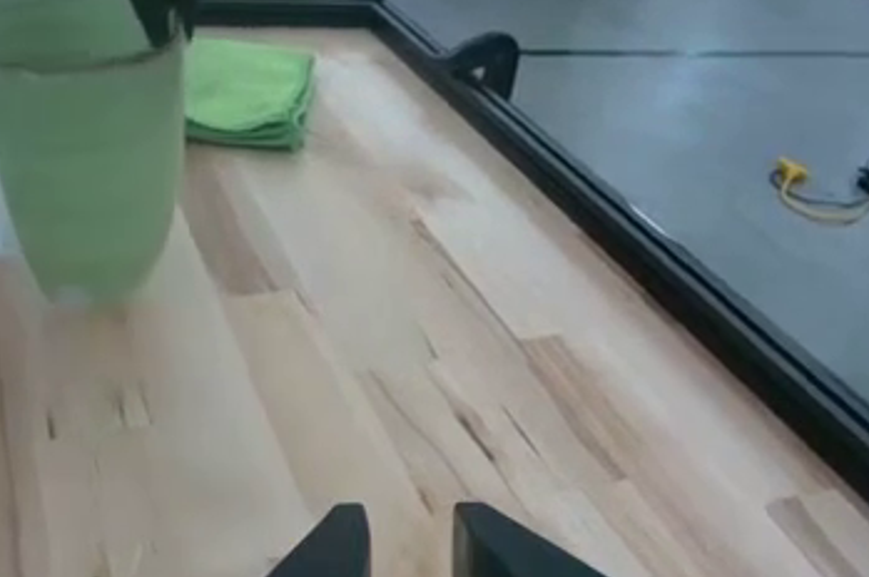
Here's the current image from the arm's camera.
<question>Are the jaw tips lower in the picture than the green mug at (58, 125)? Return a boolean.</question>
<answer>True</answer>
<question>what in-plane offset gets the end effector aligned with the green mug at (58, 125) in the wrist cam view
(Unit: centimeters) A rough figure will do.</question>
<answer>Left: 10 cm / up: 4 cm</answer>
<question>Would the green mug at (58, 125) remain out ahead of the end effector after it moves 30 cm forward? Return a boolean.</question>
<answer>False</answer>
